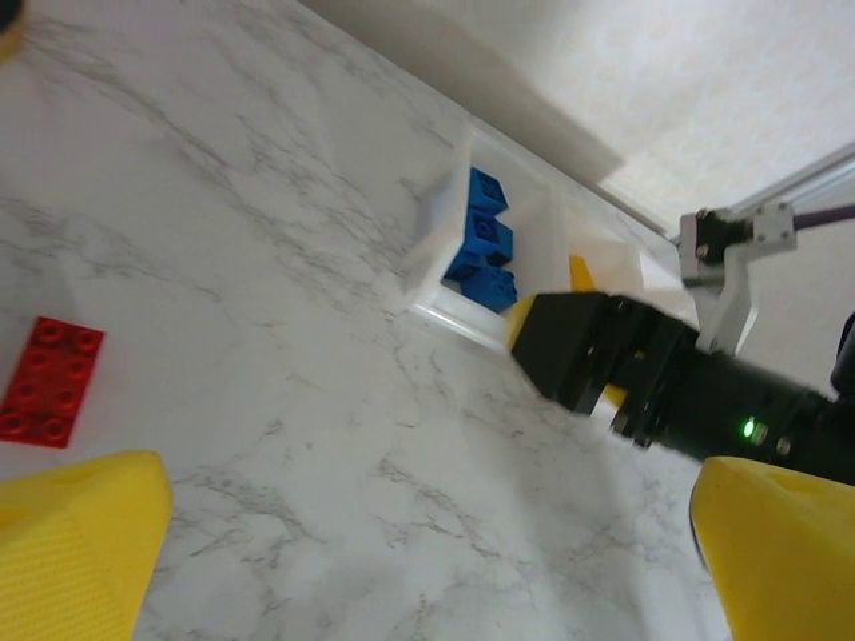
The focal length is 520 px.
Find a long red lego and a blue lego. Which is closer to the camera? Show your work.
Long red lego: pixel (46, 393), depth ≈ 25.1 cm
Blue lego: pixel (488, 199), depth ≈ 46.0 cm
Comparison: 25.1 < 46.0
Closer to the camera: long red lego
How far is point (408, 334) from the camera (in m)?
0.43
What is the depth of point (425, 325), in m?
0.45
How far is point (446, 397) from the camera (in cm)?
43.3
